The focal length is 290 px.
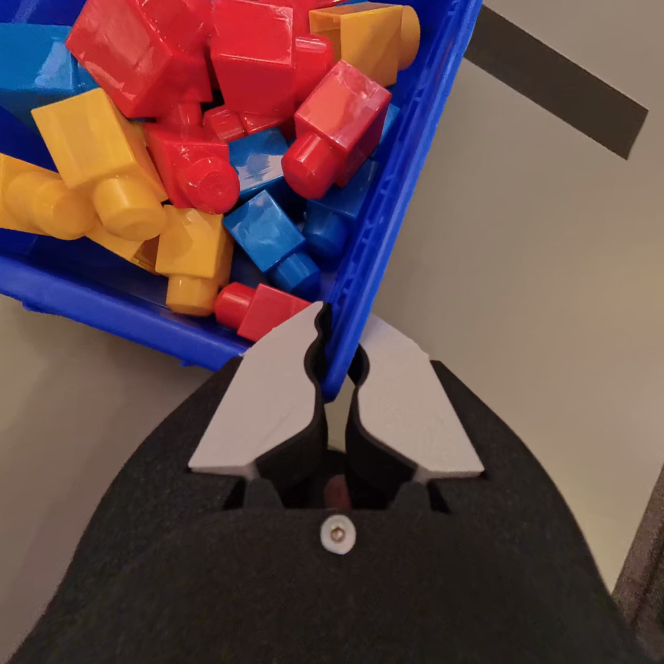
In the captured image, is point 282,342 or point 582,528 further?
point 582,528

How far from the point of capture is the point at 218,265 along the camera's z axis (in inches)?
6.24

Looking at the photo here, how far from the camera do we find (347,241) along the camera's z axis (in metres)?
0.174

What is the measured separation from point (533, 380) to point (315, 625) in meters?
0.217

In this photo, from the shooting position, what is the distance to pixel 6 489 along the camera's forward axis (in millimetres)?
176

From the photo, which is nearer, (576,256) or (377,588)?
(377,588)

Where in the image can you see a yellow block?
(195, 255)

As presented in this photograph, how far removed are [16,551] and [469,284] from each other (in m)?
0.326

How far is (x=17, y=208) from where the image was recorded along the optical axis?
128 millimetres

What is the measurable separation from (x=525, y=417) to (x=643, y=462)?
92mm

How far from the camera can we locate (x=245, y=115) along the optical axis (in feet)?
0.506

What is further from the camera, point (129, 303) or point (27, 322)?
point (27, 322)

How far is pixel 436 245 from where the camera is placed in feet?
0.676

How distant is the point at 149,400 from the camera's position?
0.186 metres

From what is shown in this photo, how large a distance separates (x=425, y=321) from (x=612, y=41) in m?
0.274

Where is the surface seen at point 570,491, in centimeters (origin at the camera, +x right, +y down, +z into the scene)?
(16.4, 10.8, 19.7)

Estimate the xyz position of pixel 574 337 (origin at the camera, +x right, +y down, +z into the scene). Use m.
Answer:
(0.174, 0.004, 0.207)

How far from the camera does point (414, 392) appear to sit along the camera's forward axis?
0.081 meters
